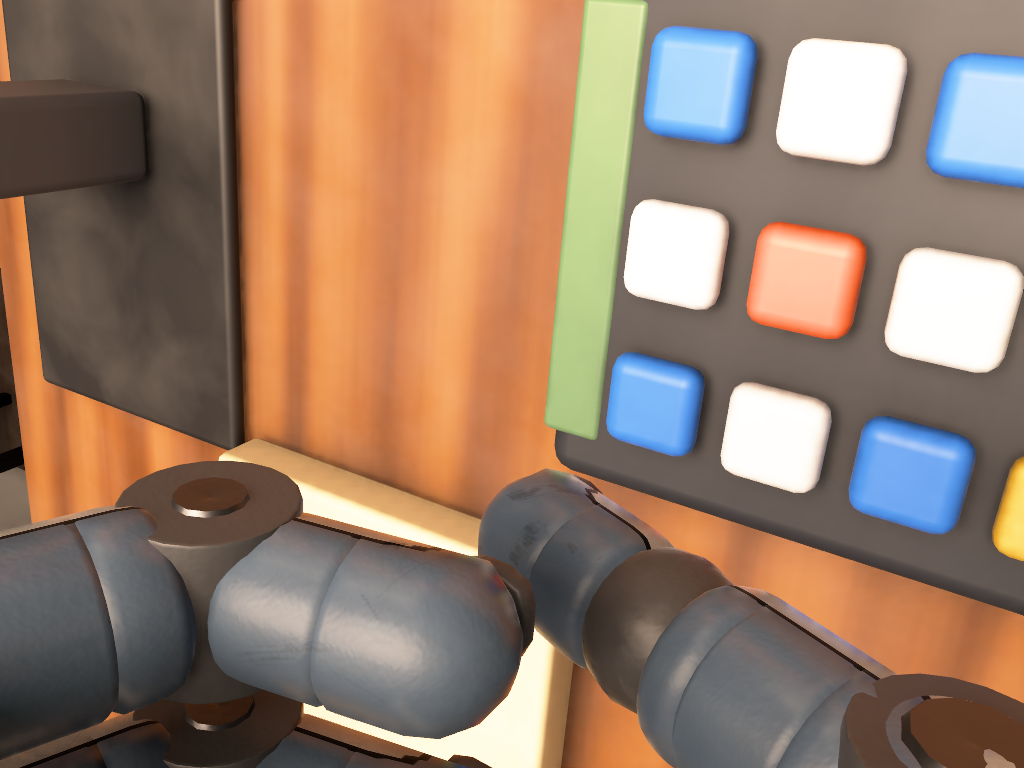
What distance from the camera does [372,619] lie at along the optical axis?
3.03 inches

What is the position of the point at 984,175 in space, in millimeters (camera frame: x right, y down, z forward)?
(108, -47, 222)

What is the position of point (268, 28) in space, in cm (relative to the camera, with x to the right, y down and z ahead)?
(-8.9, -12.9, 35.4)

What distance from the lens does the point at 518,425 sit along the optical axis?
0.349 m

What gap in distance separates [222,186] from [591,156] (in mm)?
168

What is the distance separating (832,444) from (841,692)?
0.632 feet

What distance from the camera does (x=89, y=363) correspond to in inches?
17.81

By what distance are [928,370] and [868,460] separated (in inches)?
1.08

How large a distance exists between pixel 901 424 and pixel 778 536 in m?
0.055

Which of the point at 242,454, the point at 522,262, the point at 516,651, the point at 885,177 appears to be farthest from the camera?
the point at 242,454

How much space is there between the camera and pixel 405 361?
1.203 ft

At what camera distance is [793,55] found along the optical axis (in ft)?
0.774

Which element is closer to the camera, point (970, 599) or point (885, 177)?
point (885, 177)

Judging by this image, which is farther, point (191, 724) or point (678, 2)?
point (678, 2)

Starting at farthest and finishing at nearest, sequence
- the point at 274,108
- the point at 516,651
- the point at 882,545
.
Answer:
the point at 274,108 → the point at 882,545 → the point at 516,651

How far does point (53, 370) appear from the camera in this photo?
1.537 feet

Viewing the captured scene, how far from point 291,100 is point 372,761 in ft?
1.015

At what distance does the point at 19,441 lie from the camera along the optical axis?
6.262 ft

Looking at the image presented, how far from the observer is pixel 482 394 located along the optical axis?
0.353 m

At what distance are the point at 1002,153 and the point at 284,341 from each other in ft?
0.890

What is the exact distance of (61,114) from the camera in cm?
35.2

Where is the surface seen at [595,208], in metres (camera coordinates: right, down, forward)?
(0.024, -0.051, 0.282)

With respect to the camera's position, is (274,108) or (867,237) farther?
(274,108)
